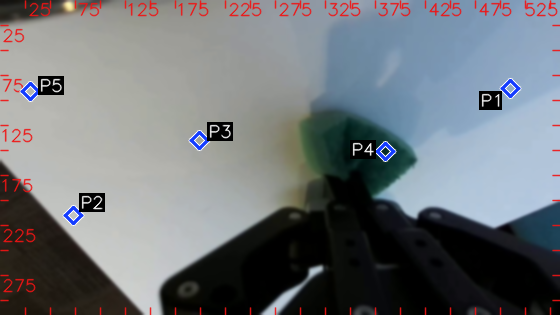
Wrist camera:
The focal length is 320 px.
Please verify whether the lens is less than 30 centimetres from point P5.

yes

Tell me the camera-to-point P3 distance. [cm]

approximately 16.5 centimetres

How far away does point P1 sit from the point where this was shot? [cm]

approximately 17.0 centimetres

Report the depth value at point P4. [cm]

approximately 15.9 centimetres

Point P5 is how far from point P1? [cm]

approximately 23.8 centimetres

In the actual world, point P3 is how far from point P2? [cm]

approximately 8.2 centimetres

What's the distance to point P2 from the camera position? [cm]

approximately 17.4 centimetres

